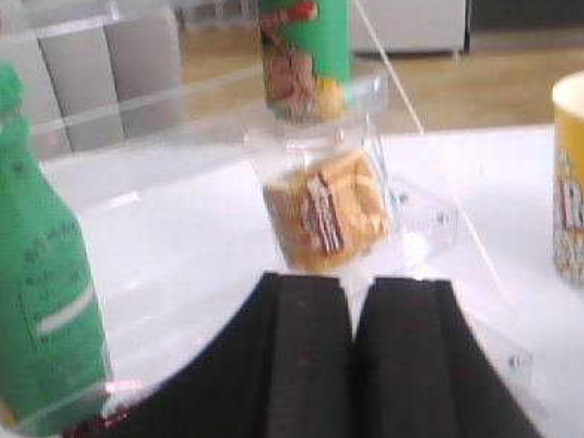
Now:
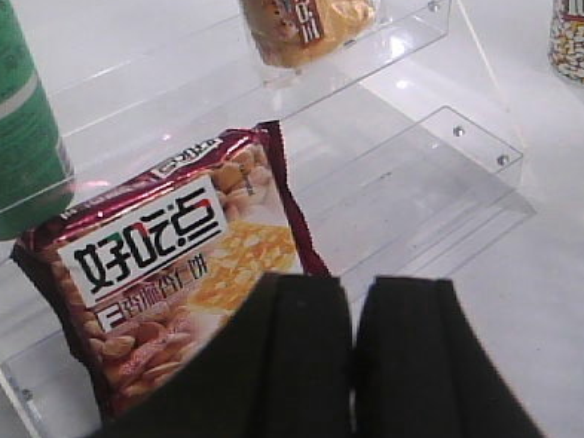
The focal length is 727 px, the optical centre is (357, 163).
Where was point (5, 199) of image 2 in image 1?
[52, 401]
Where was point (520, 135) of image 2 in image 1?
[529, 337]
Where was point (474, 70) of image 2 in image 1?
[483, 275]
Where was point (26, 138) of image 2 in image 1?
[77, 342]
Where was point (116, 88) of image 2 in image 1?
[149, 292]
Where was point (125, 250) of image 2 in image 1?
out of view
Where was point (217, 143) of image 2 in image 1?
hidden
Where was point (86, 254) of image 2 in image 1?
out of view
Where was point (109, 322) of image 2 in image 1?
out of view
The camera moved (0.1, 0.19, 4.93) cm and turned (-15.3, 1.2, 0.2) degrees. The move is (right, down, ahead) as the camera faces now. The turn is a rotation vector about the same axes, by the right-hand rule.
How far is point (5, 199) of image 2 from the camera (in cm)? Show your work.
In image 1: (52, 401)
Lens distortion: small
With the camera's turn undone = (52, 401) rotated by (15.3, -1.2, -0.2) degrees = (50, 201)
Parallax in x = 50 - 5 = 45 px
Pixels from centre = 50 - 357 = -307 px
Depth = (focal length * move right - pixels from centre * move ahead) / parallax = (727 * 0.1 - (-307) * 4.93) / 45 = (72.7 - (-1513.51)) / 45 = 1586.21 / 45 = 35.2 cm
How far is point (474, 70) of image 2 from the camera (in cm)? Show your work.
In image 1: (483, 275)
Lens distortion: small
With the camera's turn undone = (483, 275) rotated by (15.3, -1.2, -0.2) degrees = (467, 79)
Parallax in y = 79 - 70 = 9 px, too small to triangulate
Depth by eye ~ 64.9 cm
